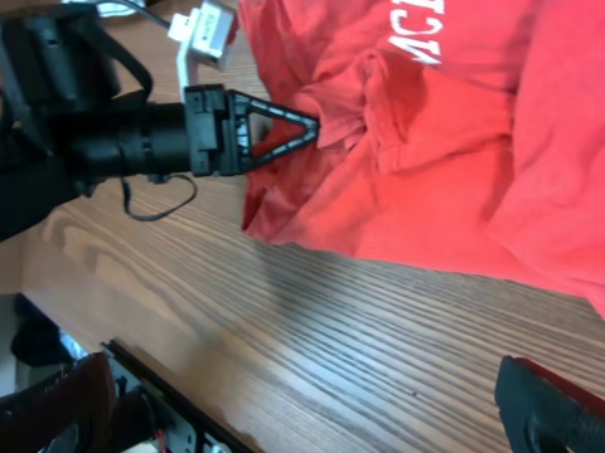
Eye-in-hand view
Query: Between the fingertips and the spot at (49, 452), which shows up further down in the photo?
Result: the spot at (49, 452)
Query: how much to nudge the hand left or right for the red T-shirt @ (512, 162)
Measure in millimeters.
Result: 124 to the right
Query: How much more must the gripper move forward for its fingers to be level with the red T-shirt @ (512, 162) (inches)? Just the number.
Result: 7
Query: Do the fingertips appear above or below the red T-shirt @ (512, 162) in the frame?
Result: below
